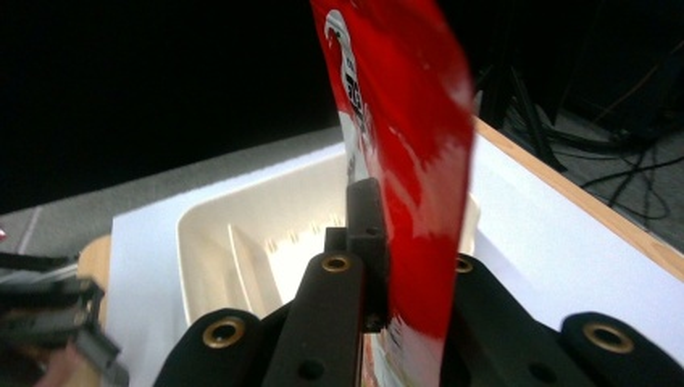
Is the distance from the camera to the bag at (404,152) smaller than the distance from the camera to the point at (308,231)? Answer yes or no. Yes
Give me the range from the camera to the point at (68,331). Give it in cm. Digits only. 20.2
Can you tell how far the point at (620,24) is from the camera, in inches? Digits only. 44.0
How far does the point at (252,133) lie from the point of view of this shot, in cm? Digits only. 129.6
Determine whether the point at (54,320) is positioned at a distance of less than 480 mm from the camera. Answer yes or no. Yes
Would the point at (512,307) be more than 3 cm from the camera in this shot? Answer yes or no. Yes
